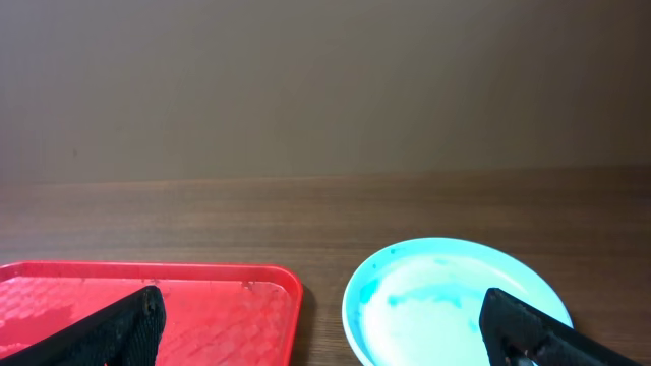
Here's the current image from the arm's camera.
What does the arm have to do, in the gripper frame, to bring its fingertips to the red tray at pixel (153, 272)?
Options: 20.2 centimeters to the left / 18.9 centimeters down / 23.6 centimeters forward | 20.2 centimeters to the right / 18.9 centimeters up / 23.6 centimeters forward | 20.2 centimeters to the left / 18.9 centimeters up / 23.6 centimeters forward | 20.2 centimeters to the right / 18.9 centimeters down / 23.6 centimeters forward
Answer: 20.2 centimeters to the left / 18.9 centimeters down / 23.6 centimeters forward
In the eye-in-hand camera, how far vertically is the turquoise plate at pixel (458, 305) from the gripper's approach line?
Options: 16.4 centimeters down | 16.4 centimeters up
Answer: 16.4 centimeters down
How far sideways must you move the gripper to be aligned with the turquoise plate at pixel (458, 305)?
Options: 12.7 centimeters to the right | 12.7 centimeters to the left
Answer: 12.7 centimeters to the right
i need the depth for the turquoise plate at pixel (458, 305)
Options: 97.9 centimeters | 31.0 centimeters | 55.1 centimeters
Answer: 31.0 centimeters
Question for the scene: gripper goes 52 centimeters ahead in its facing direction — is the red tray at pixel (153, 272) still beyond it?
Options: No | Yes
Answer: No
